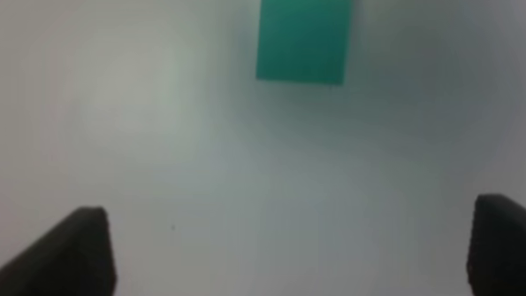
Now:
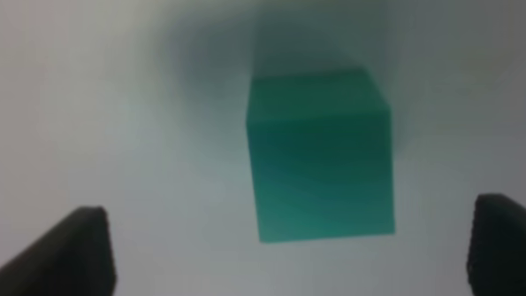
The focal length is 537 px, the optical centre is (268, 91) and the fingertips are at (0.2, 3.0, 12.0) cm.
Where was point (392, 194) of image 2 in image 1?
[342, 59]
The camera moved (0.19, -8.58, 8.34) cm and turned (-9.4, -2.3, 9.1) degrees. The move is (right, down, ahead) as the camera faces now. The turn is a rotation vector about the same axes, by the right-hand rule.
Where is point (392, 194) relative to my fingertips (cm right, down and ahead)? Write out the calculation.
Match in image 1: (342, 59)
Lens distortion: small
Without the rotation = (342, 59) rotated by (9.4, 2.3, -9.1) degrees = (353, -45)
Parallax in y = -45 - 194 = -239 px
Pixels from centre = -45 - 91 = -136 px
Depth = (focal length · move down - pixels from centre · move ahead) / parallax = (537 · (-8.58) - (-136) · 8.34) / (-239) = (-4607.46 - (-1134.24)) / (-239) = -3473.22 / (-239) = 14.5 cm
Right of the camera = (x - centre x) · depth / focal length = (392 - 268) · 14.5 / 537 = 3.3 cm
Down from the camera = (y - centre y) · depth / focal length = (194 - 91) · 14.5 / 537 = 2.8 cm
From the fingertips = (right, down, depth) - fingertips = (3.3, 2.8, 14.5) - (0.2, 3.0, 12.0) = (3.1, -0.2, 2.5) cm
Between the fingers? no
